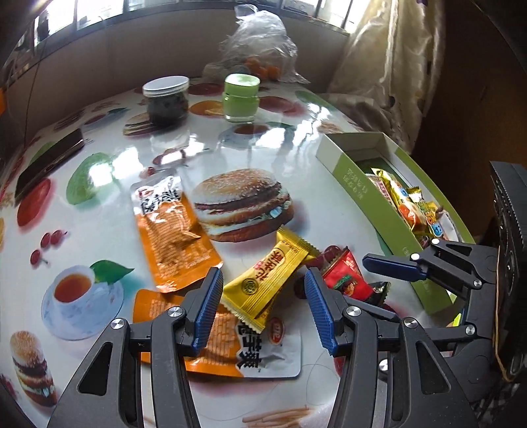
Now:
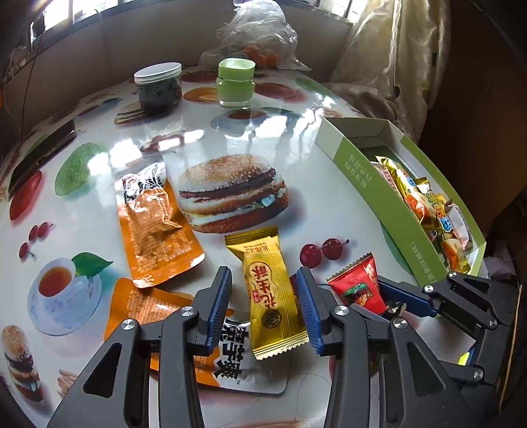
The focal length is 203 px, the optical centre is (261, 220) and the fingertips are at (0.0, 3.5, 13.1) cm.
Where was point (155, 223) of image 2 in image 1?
[175, 233]
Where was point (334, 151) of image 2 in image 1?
[334, 166]
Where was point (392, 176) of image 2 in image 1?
[387, 187]
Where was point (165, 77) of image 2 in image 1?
[174, 92]
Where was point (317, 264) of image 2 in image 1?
[320, 268]
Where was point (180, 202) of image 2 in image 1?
[196, 214]
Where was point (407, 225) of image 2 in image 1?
[399, 232]
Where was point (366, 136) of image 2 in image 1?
[362, 149]
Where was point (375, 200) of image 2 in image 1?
[371, 210]
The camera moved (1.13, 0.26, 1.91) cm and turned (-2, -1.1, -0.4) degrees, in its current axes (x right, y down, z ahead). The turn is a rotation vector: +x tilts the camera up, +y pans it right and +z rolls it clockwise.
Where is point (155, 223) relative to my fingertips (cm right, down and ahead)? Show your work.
Same point in image 1: (175, 233)
Lens distortion: too large to triangulate
Estimated depth ≈ 13.4 cm
Right of the camera ≈ -7.7 cm
Down from the camera ≈ 0.2 cm
From the fingertips = (right, down, depth) - fingertips = (-7.7, 0.2, 13.4) - (0.0, 3.5, 13.1) = (-7.7, -3.3, 0.3) cm
Would the fingertips close on that exact spot? no
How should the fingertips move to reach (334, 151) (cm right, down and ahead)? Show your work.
Same point in image 1: (334, 166)
Lens distortion: small
Corrected for the turn = (334, 166) rotated by (2, 1.1, 0.4) degrees = (340, 158)
Shift in y = 158 - 151 = 7 px, too small to triangulate
Estimated depth ≈ 20.3 cm
Right of the camera ≈ 8.0 cm
Down from the camera ≈ -7.6 cm
From the fingertips = (right, down, depth) - fingertips = (8.0, -7.6, 20.3) - (0.0, 3.5, 13.1) = (8.0, -11.1, 7.2) cm
Would the fingertips close on that exact spot? no
